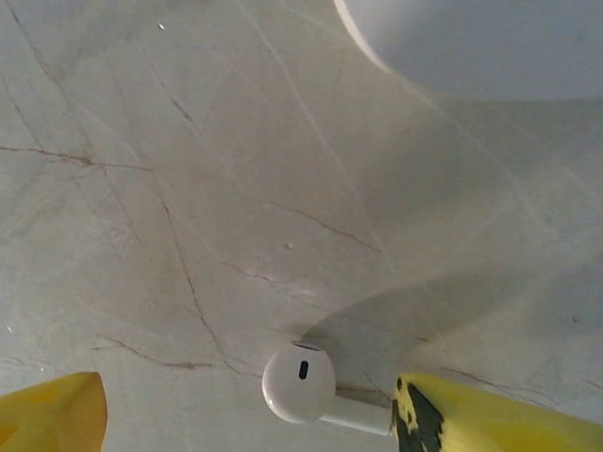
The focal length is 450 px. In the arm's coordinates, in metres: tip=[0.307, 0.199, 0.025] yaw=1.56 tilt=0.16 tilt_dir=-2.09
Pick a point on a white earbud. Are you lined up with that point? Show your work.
White earbud: pixel (298, 379)
Going straight down, the gripper lands at: (256, 357)
Gap right in the image ≈ 0.010 m
Gap up in the image ≈ -0.002 m
Image right, in the arm's axes = (cos(yaw), sin(yaw)) = (cos(1.56), sin(1.56)) = (0.011, 1.000)
Image up, in the arm's axes = (-sin(yaw), cos(yaw)) = (-1.000, 0.011)
Move = gap right × image right + gap up × image up = 0.010 × (0.011, 1.000) + (-0.002) × (-1.000, 0.011) = (0.002, 0.010) m
Target = tip + move = (0.307, 0.199) + (0.002, 0.010) = (0.309, 0.209) m
Distance to move = √(0.002² + 0.010²) = 0.010 m
Lined up (within 0.02 m)? 0.010 < 0.02, so yes
